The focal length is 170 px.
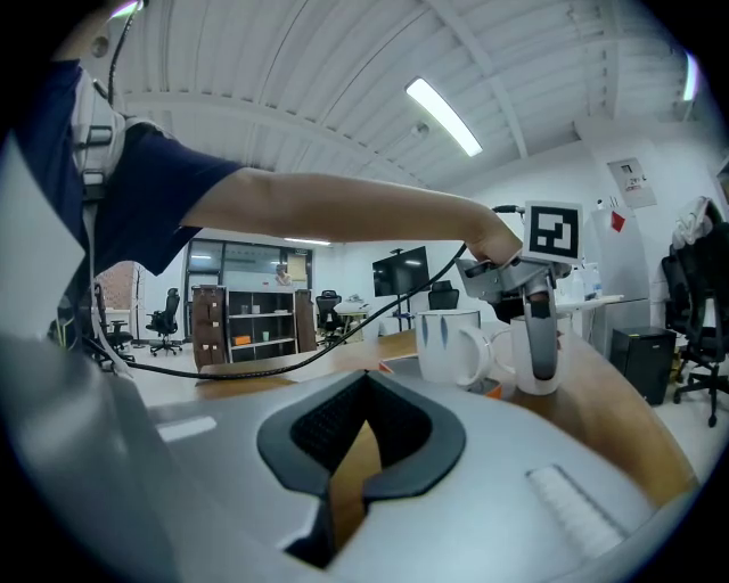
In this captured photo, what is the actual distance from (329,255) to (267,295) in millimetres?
3255

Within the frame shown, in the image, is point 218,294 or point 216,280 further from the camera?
point 216,280

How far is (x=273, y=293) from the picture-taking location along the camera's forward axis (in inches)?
74.92

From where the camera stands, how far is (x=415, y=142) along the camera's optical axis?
78.43 inches

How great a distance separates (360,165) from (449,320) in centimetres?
309.3

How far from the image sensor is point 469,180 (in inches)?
99.38

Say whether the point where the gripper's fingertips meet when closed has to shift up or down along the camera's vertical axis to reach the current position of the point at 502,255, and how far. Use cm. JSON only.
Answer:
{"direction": "up", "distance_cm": 9.3}

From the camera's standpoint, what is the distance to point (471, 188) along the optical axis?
251.6cm

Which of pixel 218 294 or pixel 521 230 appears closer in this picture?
pixel 218 294

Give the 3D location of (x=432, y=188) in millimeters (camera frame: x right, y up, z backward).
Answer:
(1307, 1954, -3006)

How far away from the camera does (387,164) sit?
2.375 meters

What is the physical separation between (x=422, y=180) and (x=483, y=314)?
2.586 meters

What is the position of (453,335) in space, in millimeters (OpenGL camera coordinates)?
(97, -53, -175)

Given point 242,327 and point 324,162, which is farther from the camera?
point 324,162

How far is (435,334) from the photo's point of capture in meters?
0.192

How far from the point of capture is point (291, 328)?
6.491 ft

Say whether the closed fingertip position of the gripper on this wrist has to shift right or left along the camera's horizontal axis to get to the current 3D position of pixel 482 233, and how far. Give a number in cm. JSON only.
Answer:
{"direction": "right", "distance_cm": 15.4}

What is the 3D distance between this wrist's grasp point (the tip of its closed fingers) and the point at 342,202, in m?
0.158

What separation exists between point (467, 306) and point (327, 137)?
3.235m

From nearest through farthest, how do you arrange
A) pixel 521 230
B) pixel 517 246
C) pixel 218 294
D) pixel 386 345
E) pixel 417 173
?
pixel 517 246 < pixel 386 345 < pixel 218 294 < pixel 521 230 < pixel 417 173

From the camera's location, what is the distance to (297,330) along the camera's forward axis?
1.962 m

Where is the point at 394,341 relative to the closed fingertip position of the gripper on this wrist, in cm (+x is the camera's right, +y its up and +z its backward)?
(10.6, -13.4, -47.2)

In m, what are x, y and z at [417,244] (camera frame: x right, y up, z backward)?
(1.045, 0.876, -3.364)

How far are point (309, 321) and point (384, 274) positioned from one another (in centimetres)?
221.7

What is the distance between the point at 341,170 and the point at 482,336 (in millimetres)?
3216

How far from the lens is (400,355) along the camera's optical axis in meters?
0.417

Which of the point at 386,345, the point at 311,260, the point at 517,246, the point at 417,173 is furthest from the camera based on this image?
the point at 311,260
